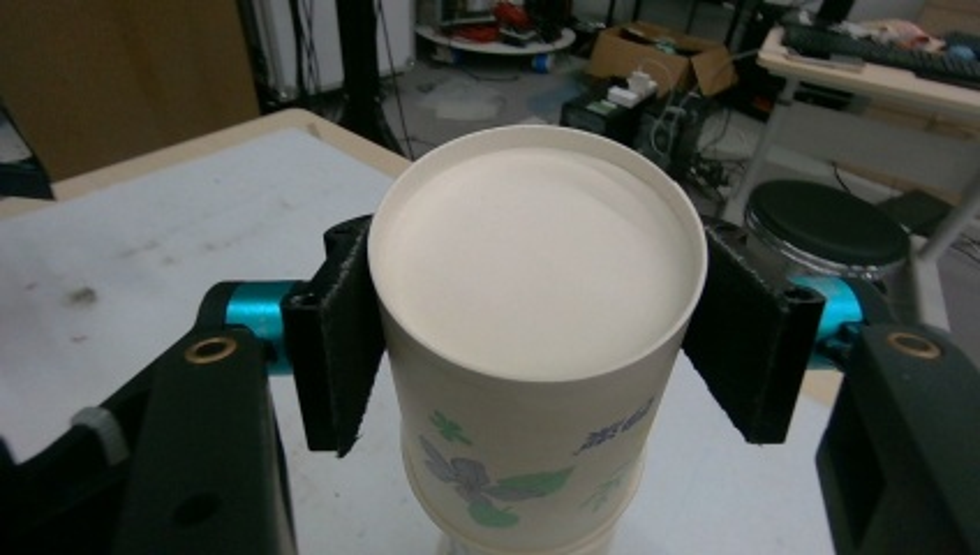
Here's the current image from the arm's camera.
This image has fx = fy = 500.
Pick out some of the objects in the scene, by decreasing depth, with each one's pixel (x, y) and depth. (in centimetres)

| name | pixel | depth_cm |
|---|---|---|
| cardboard box | [673, 58] | 243.9 |
| white power adapter | [641, 84] | 172.7 |
| white power adapter | [620, 95] | 167.7 |
| cardboard box | [86, 84] | 159.8 |
| white desk | [925, 158] | 148.8 |
| black keyboard | [819, 42] | 121.9 |
| black round stool | [814, 227] | 100.6 |
| white desk | [95, 285] | 45.9 |

